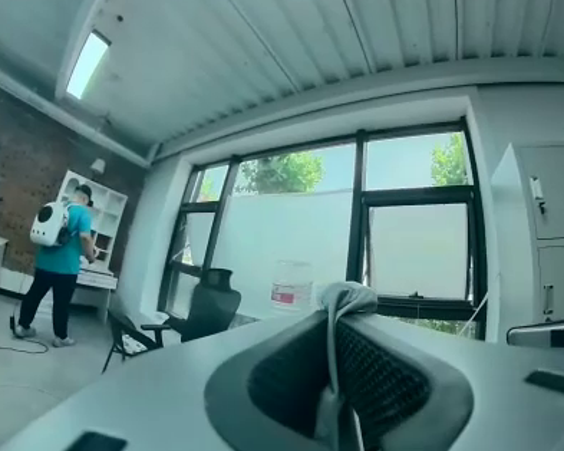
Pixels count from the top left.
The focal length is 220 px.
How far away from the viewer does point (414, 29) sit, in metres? About 1.20 m
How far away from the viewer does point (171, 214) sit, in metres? About 3.75 m
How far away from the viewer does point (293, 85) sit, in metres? About 2.20 m
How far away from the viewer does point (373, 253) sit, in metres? About 1.87 m
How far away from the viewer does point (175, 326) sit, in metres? About 2.74 m
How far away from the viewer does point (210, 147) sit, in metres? About 3.26 m
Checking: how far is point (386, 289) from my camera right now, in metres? About 1.75 m
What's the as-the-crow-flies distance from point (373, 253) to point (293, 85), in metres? About 2.02 m
